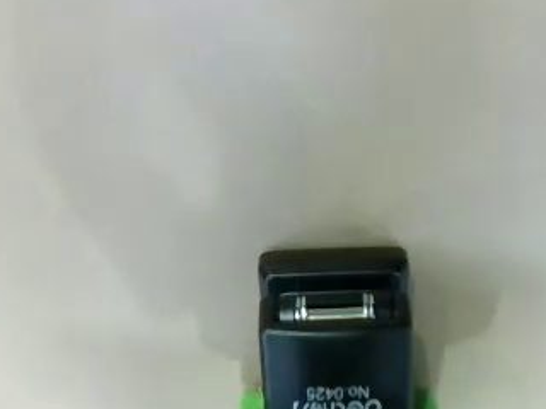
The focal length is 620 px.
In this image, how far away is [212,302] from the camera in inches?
5.60

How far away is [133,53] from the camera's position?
122mm

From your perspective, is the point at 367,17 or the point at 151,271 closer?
the point at 367,17

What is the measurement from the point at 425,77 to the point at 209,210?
54 millimetres

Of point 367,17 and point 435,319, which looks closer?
point 367,17

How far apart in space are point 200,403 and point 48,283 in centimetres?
5.0

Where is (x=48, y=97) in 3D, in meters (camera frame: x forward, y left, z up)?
(0.126, 0.048, 0.024)

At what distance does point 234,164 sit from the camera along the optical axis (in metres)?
0.130

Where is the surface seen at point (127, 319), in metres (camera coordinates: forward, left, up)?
(0.145, 0.036, -0.028)

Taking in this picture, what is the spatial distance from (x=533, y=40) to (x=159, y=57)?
0.251ft

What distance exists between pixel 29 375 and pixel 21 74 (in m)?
0.081

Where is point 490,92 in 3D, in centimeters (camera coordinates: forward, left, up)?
(12.1, -4.5, 2.4)

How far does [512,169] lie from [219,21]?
0.069 m

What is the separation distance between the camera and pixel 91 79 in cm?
12.5

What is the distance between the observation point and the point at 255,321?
0.144m

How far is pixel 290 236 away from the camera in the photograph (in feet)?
0.444

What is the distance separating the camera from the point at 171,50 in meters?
0.122

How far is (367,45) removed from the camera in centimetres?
11.9

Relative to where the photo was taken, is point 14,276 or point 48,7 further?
point 14,276

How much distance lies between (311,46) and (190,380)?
0.286 feet

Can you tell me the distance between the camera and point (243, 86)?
0.124m
